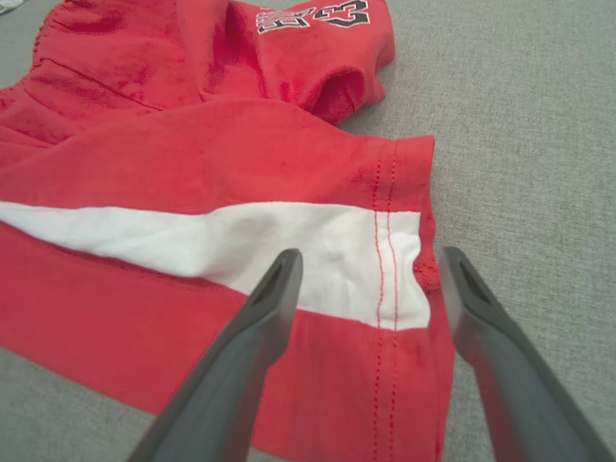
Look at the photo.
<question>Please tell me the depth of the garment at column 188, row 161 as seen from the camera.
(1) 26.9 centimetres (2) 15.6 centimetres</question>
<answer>2</answer>
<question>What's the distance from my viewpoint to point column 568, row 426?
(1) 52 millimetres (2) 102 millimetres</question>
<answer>1</answer>
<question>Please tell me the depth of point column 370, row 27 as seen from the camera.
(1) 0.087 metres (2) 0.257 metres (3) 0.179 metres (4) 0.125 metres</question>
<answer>3</answer>
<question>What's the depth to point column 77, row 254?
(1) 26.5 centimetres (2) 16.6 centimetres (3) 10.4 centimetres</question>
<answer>2</answer>
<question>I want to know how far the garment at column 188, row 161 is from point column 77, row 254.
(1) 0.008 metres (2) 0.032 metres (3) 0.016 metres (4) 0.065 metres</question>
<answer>4</answer>
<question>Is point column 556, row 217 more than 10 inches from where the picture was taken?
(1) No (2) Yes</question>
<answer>1</answer>
